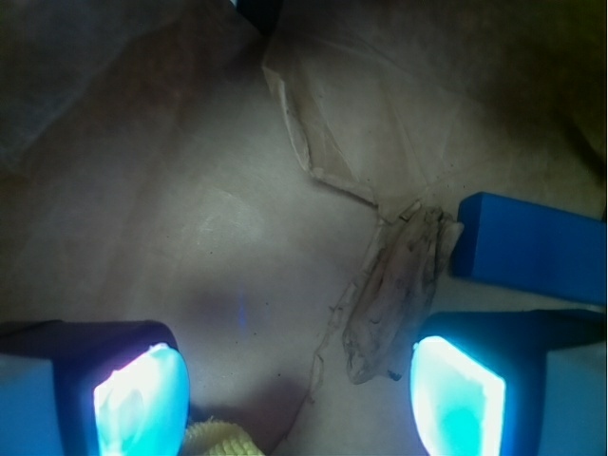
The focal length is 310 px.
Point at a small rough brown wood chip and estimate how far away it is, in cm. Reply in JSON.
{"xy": [394, 290], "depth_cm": 9.7}
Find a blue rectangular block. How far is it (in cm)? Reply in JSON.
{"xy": [532, 245], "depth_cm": 9.9}
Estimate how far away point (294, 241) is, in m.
0.114
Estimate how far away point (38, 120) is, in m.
0.062
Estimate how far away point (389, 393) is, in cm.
11.1
